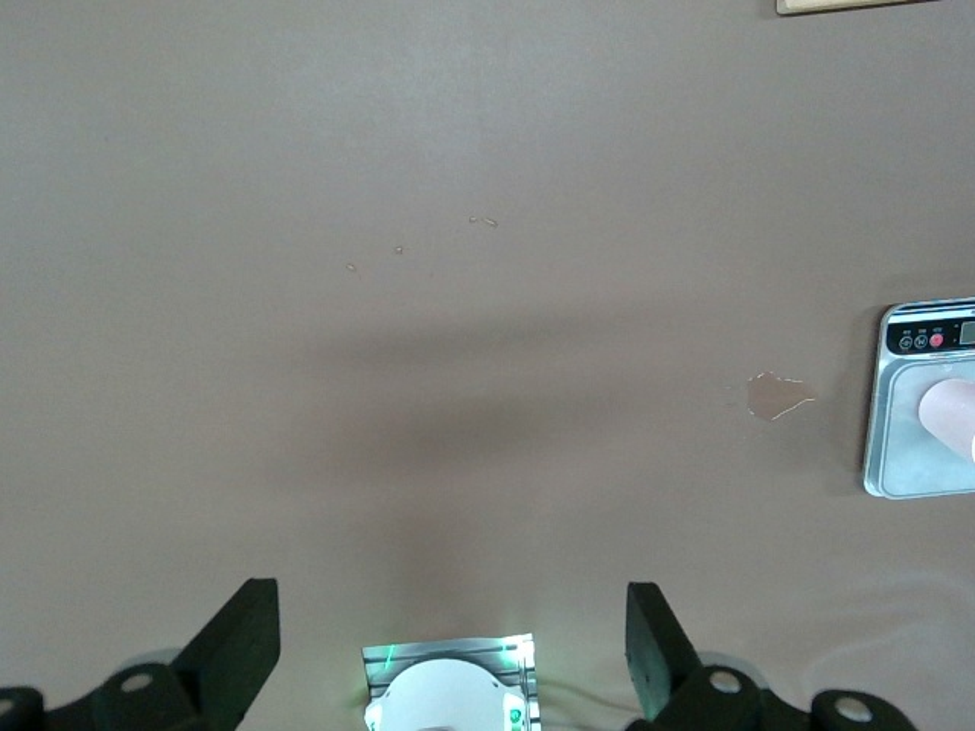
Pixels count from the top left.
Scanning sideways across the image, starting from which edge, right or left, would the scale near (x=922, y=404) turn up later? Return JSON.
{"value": "left"}
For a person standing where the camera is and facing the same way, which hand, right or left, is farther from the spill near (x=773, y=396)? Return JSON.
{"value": "left"}
